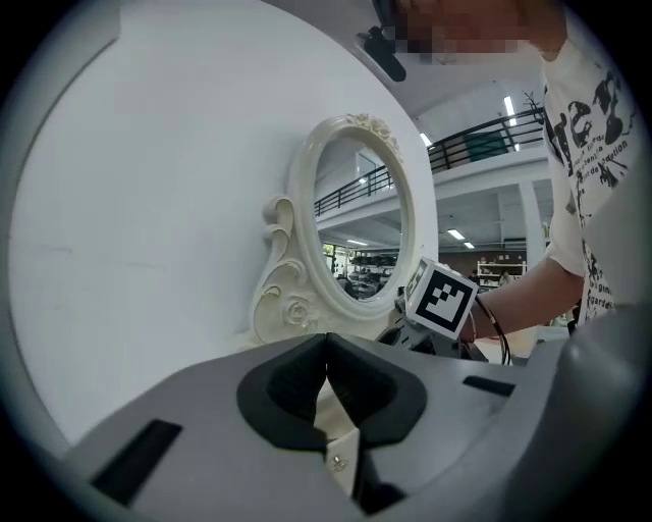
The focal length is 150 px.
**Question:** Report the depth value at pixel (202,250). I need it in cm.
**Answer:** Looks like 26.6 centimetres.

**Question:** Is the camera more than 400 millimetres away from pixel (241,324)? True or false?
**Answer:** false

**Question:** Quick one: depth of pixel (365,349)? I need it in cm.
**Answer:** Somewhere near 7.9 centimetres.

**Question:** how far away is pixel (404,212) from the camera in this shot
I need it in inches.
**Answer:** I'd estimate 24.4 inches.

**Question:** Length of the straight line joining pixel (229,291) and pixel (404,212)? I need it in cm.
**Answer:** Approximately 69.8 centimetres.

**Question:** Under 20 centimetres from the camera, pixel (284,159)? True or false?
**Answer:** false

